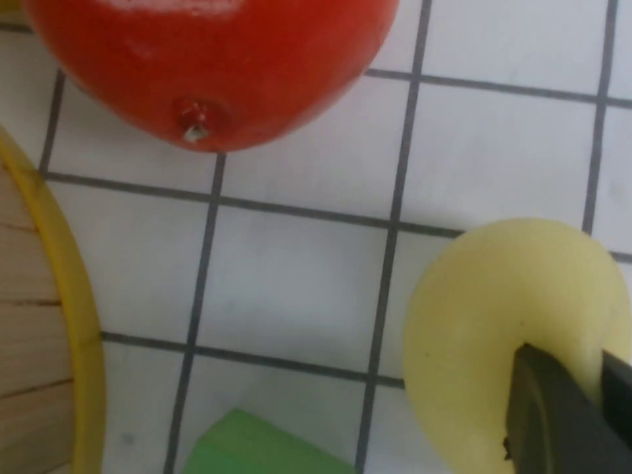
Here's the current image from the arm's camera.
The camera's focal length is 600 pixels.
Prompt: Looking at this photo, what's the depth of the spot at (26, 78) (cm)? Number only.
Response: 17.1

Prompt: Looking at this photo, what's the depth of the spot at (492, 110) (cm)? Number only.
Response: 16.1

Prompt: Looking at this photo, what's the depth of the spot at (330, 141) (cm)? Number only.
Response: 16.3

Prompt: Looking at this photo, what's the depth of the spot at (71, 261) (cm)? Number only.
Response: 15.7

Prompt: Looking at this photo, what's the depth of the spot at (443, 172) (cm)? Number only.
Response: 16.0

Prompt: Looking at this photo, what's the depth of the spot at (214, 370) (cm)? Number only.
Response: 15.8

